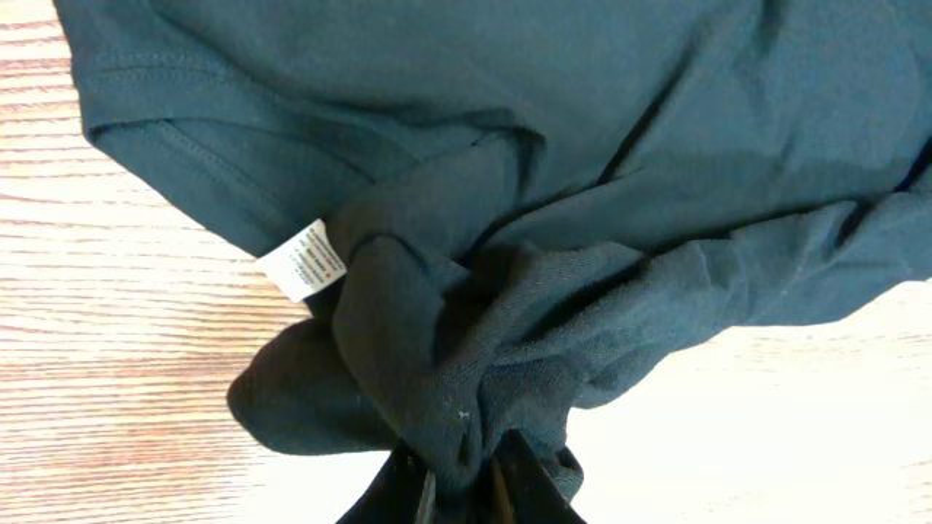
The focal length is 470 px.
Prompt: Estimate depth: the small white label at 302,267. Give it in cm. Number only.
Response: 19.8

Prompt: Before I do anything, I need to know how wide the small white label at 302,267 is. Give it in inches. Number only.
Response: 1.1

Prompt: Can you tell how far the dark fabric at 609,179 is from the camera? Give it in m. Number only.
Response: 0.228

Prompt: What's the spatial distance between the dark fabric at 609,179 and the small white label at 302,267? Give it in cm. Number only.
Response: 14.7

